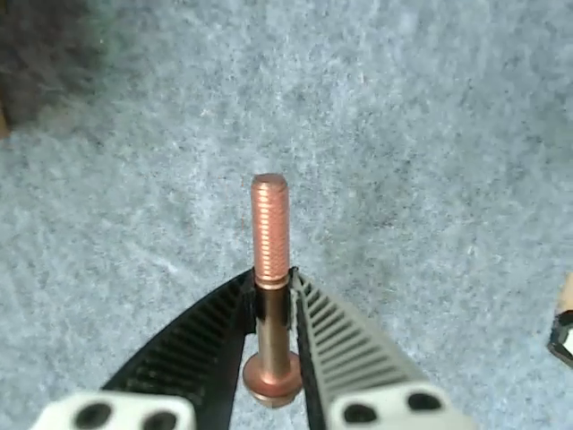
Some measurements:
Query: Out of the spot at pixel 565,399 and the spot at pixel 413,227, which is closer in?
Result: spot at pixel 413,227
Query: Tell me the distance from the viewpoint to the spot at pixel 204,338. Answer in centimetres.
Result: 9.5
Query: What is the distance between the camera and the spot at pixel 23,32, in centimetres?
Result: 11.4
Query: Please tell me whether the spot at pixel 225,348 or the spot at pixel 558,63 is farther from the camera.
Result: spot at pixel 558,63
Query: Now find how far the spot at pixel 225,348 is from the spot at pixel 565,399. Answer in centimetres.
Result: 20.0
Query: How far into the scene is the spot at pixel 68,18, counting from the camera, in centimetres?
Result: 11.4
